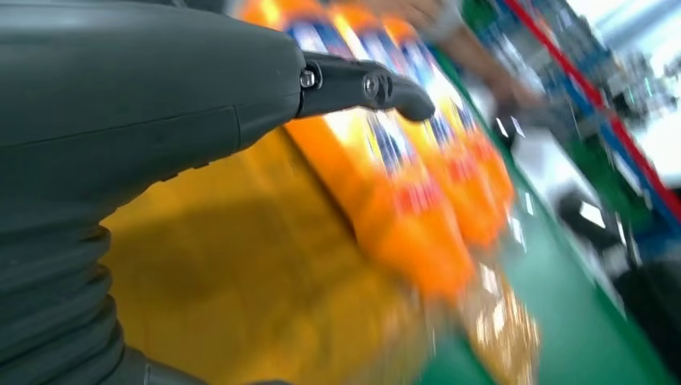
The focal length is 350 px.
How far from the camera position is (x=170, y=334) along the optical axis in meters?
0.167

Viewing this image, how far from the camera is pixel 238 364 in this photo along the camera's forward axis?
0.590ft

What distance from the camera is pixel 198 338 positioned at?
174mm
